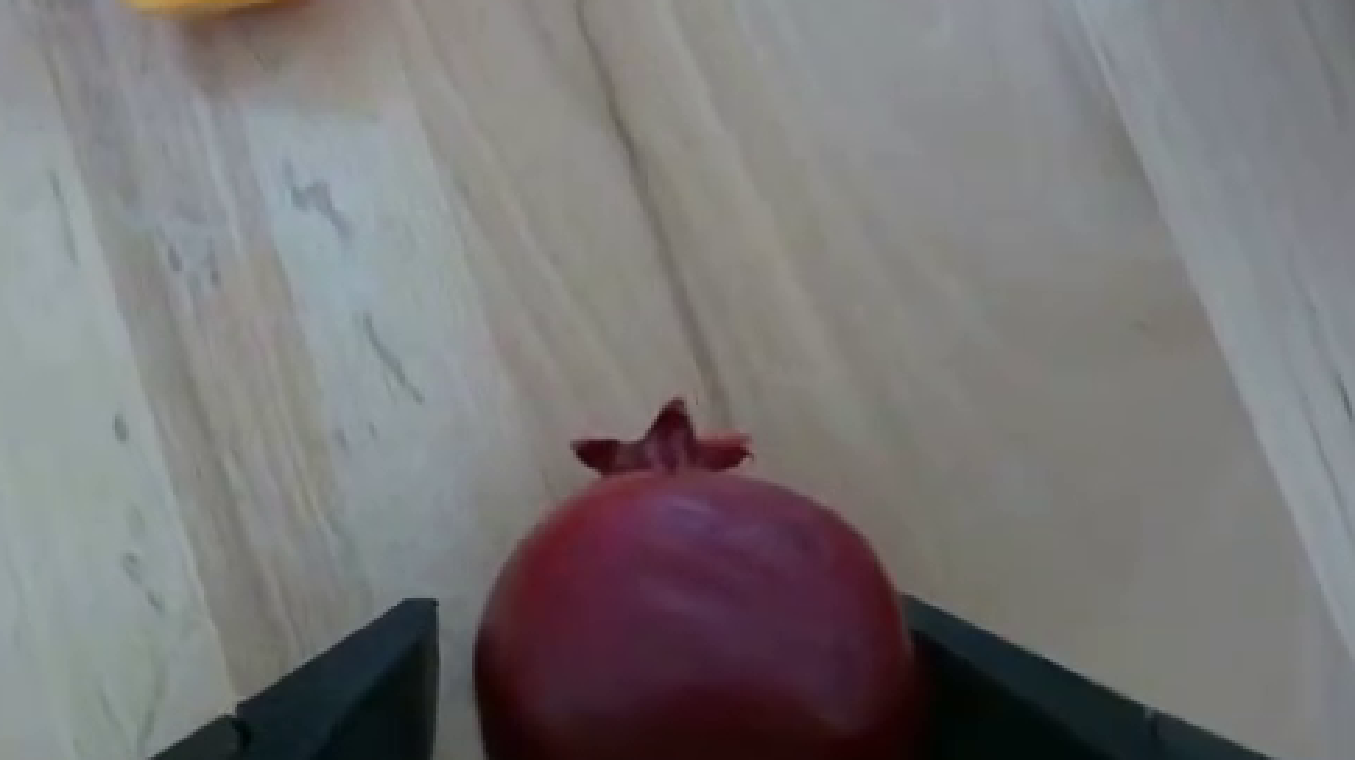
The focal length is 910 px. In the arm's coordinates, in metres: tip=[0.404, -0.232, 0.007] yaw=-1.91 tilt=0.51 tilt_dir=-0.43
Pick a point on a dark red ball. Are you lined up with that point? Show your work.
Dark red ball: pixel (699, 711)
Where the gripper would land: (652, 627)
Error right in the picture: about 0.001 m
Error up in the picture: about -0.007 m
Picture right, in the arm's axes = (cos(yaw), sin(yaw)) = (cos(-1.91), sin(-1.91)) = (-0.333, -0.943)
Picture up, in the arm's axes = (-sin(yaw), cos(yaw)) = (0.943, -0.333)
Move = error right * picture right + error up * picture up = 0.001 * (-0.333, -0.943) + (-0.007) * (0.943, -0.333) = (-0.007, 0.001) m
Goal = tip + move = (0.404, -0.232) + (-0.007, 0.001) = (0.397, -0.231) m
Length of the move = sqrt((-0.007)^2 + 0.001^2) = 0.007 m
Lined up (within 0.02 m)? 0.007 < 0.02, so yes
